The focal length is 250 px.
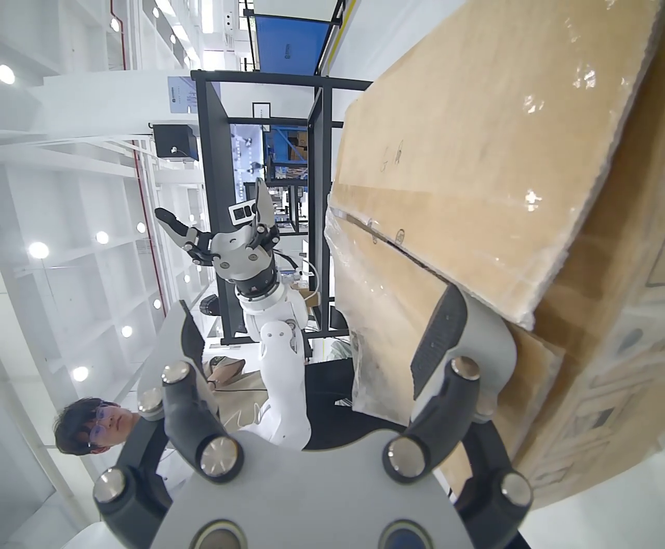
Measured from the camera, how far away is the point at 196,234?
0.312 m

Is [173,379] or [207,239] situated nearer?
[173,379]

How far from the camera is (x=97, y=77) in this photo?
9.759 feet

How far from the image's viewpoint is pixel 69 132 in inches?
119.83

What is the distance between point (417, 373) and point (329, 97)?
0.800 meters

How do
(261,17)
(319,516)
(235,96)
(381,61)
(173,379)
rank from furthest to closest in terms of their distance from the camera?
(235,96), (261,17), (381,61), (173,379), (319,516)

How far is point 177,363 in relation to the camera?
0.080 metres

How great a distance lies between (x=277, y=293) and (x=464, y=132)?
0.317 metres

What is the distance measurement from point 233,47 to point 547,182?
6.021 m

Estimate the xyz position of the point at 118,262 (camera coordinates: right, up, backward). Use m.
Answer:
(-3.607, 0.294, -4.402)

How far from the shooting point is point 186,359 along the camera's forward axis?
0.084 meters

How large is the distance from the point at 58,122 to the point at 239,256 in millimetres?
4648

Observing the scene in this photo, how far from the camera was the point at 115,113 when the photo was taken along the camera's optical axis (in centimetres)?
318.0

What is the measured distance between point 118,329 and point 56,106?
3379 millimetres

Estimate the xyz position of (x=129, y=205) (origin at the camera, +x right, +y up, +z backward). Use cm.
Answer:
(-370.1, 142.5, -471.9)

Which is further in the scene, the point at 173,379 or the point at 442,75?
the point at 442,75

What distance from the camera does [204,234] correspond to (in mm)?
321

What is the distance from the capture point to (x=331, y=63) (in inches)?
127.21

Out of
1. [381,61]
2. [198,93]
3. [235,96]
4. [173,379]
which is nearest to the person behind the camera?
[173,379]

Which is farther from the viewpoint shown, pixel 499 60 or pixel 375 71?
pixel 375 71

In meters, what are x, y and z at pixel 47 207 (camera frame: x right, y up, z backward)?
(-3.646, 0.971, -3.136)

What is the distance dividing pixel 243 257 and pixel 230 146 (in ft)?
2.678

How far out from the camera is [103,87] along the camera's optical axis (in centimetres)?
303.7
